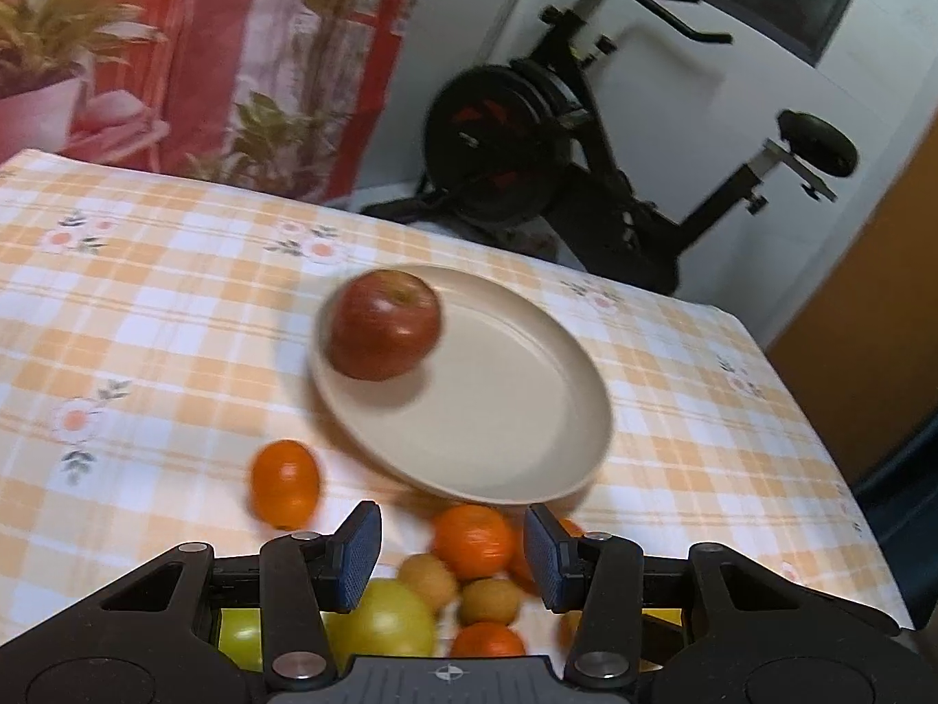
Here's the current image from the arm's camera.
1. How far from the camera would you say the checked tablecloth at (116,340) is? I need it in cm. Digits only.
25.5
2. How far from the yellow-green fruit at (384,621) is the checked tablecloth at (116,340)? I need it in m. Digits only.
0.223
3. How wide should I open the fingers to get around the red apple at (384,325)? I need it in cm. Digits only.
6.2
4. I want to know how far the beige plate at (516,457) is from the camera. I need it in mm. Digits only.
299
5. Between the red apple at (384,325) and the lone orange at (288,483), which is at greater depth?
red apple
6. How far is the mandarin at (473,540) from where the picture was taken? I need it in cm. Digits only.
22.4
